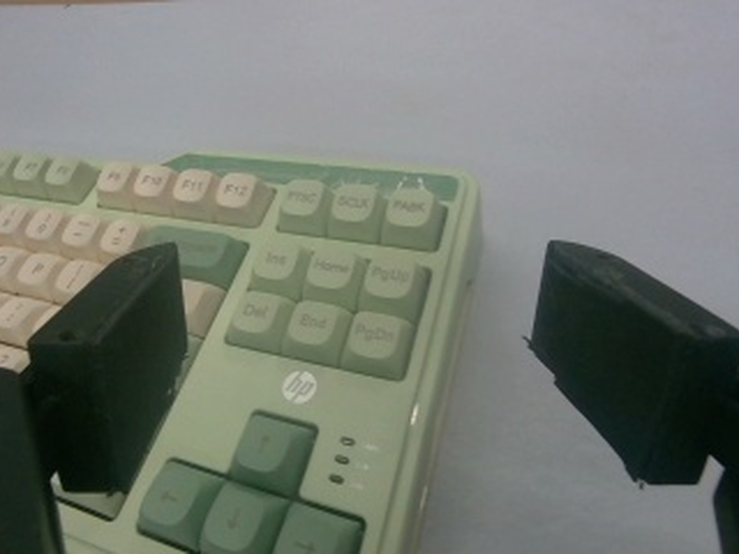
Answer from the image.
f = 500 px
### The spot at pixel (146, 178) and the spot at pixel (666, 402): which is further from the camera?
the spot at pixel (146, 178)

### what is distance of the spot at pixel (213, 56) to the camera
33.1 centimeters

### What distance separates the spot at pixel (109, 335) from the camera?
6.7 centimeters

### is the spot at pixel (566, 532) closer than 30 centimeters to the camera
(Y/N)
Y

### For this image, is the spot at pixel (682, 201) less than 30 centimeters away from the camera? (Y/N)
Y

